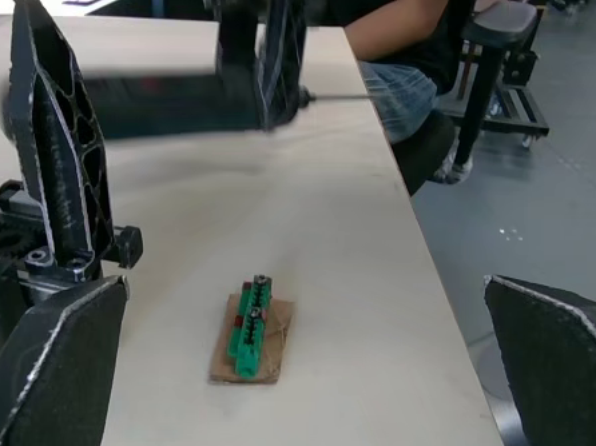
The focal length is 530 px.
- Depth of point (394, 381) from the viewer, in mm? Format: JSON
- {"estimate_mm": 202}
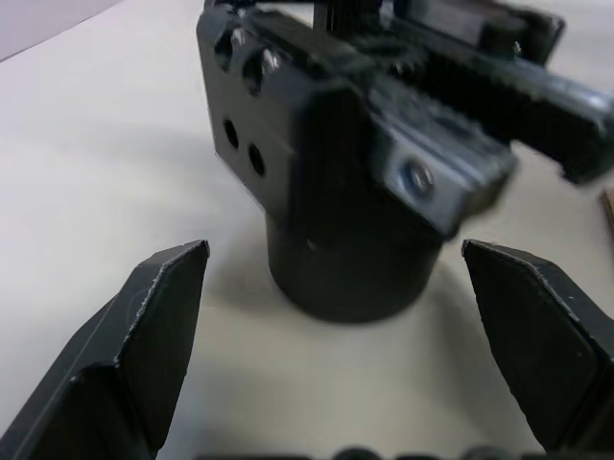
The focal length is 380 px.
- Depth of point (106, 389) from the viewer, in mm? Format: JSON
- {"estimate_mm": 57}
